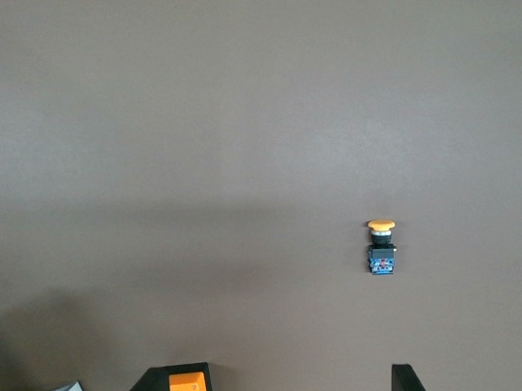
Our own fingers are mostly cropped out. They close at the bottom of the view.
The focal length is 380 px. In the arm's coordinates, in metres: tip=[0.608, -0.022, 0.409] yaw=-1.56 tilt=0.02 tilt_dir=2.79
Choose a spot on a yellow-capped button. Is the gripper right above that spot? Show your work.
Yellow-capped button: at (382, 224)
Spot straight below the gripper: (297, 237)
Error right in the image ≈ 0.122 m
Error up in the image ≈ 0.022 m
Image right, in the arm's axes = (cos(yaw), sin(yaw)) = (cos(-1.56), sin(-1.56)) = (0.011, -1.000)
Image up, in the arm's axes = (-sin(yaw), cos(yaw)) = (1.000, 0.011)
Move = error right · image right + error up · image up = 0.122 · (0.011, -1.000) + 0.022 · (1.000, 0.011) = (0.023, -0.122) m
Goal = tip + move = (0.608, -0.022) + (0.023, -0.122) = (0.631, -0.144) m
Length of the move = √(0.023² + (-0.122)²) = 0.124 m
Lined up (within 0.02 m)? 0.124 ≥ 0.02, so no
